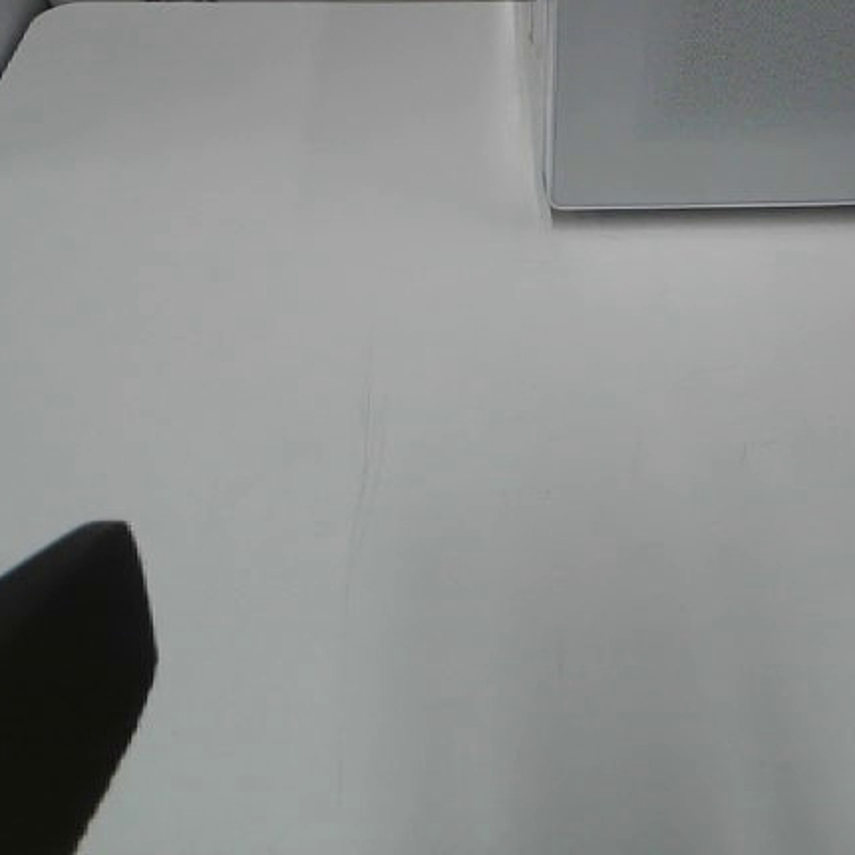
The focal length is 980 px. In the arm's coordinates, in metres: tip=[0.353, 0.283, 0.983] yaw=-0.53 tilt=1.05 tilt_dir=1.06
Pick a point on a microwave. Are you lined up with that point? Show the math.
Microwave: at (852, 62)
Spot straight below the gripper: below the picture
Offset right in the picture ~ 0.142 m
Offset up in the picture ~ 0.341 m
Picture right, in the arm's axes = (cos(yaw), sin(yaw)) = (cos(-0.53), sin(-0.53)) = (0.863, -0.506)
Picture up, in the arm's axes = (-sin(yaw), cos(yaw)) = (0.506, 0.863)
Move = offset right * picture right + offset up * picture up = 0.142 * (0.863, -0.506) + 0.341 * (0.506, 0.863) = (0.295, 0.222) m
Target = tip + move = (0.353, 0.283) + (0.295, 0.222) = (0.648, 0.505) m
Length of the move = sqrt(0.295**2 + 0.222**2) = 0.369 m
Lined up (within 0.02 m)? 0.369 >= 0.02, so no
